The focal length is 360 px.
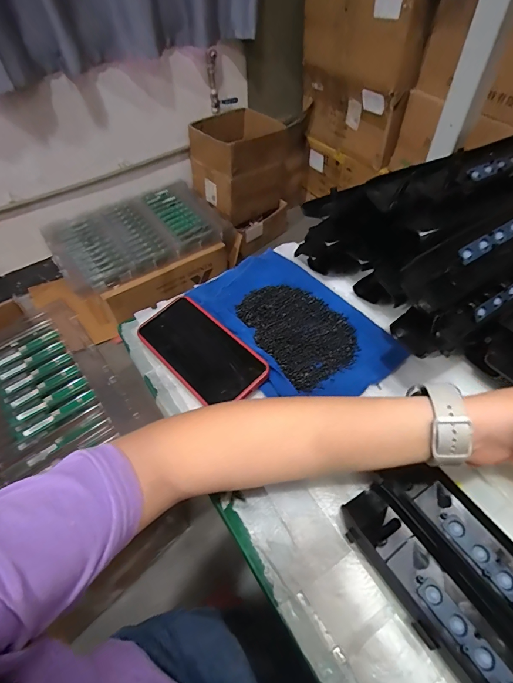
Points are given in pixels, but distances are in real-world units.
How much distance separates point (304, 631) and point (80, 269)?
1.41 m

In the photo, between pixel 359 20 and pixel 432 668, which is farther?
pixel 359 20

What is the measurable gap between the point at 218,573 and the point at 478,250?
0.95 m

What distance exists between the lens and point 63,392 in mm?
675

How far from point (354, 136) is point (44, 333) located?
142.9 cm

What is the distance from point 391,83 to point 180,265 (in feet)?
3.18

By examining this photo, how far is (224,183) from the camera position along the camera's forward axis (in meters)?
1.52

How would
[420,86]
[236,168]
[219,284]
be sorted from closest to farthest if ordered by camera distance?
[219,284] → [420,86] → [236,168]

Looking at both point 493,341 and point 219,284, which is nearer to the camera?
point 493,341

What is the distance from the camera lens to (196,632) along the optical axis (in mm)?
420

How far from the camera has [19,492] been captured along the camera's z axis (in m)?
0.23

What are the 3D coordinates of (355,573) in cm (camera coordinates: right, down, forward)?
(7.9, 18.3, 28.8)

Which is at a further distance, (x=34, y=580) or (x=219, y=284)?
(x=219, y=284)

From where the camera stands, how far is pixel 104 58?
1.21 meters

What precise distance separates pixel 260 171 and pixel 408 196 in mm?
1241

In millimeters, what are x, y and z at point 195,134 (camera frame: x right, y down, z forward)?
(-246, -831, 1462)

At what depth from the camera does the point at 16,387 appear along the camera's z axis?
0.68m

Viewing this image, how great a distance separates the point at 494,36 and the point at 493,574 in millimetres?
596

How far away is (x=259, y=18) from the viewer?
1.38m

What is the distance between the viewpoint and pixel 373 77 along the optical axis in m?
1.27

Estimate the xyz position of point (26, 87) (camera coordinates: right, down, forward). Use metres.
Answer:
(-0.684, -0.757, 1.083)

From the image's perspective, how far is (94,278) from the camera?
4.238 feet

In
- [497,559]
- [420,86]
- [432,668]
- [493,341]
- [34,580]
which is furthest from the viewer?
[420,86]
